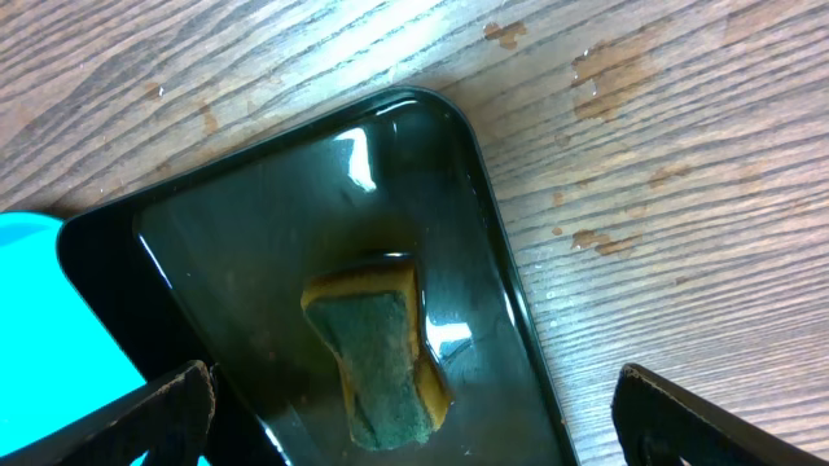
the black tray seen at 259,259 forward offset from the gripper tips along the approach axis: 12.0 centimetres
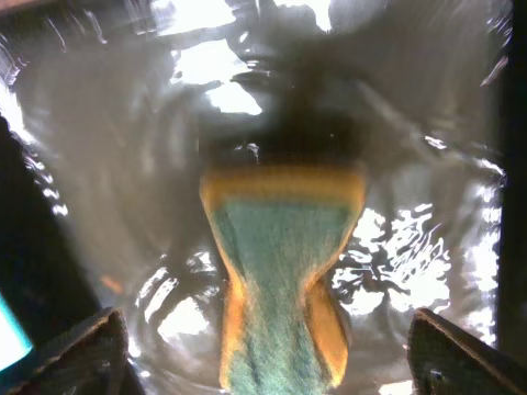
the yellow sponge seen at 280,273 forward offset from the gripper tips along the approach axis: 3.1 centimetres
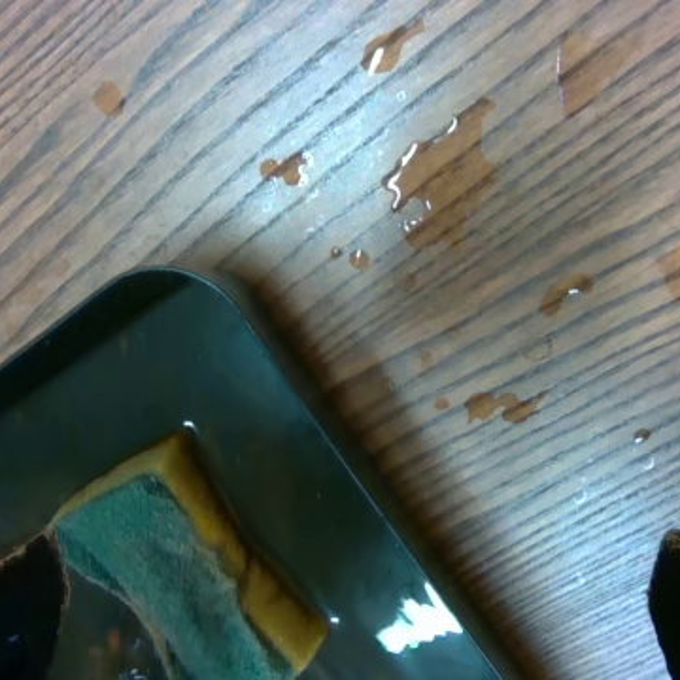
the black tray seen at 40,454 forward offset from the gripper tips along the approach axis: 11.4 centimetres
